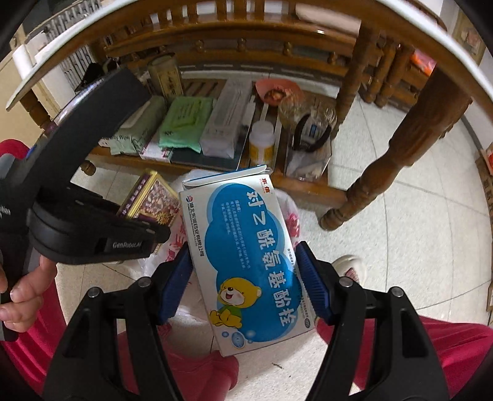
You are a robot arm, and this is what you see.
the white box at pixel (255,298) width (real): 6 centimeters
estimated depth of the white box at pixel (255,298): 9 centimeters
